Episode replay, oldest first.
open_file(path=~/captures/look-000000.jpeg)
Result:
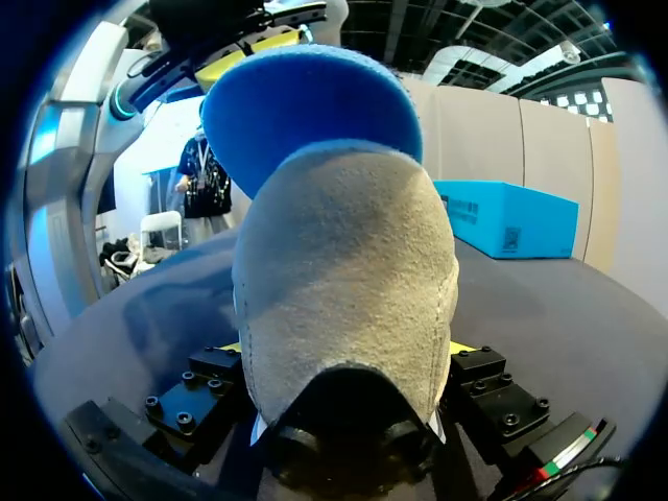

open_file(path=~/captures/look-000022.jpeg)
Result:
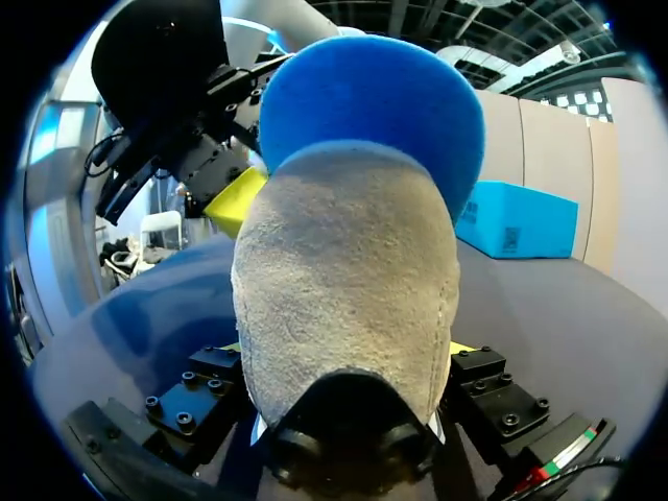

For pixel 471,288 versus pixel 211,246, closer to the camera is pixel 471,288.
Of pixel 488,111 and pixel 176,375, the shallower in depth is pixel 176,375.
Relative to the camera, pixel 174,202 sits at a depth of 58.7 in.
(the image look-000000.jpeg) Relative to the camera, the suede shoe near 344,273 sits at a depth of 2.3 in.
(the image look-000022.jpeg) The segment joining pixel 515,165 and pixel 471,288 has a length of 76.4 in.
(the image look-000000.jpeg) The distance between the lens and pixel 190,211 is 49.3 in.
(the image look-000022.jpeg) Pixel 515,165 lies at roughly 54.9 in from the camera.
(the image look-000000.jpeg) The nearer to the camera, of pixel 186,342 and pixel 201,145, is pixel 186,342.
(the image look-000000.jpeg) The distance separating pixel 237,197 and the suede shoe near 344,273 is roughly 84.9 in.
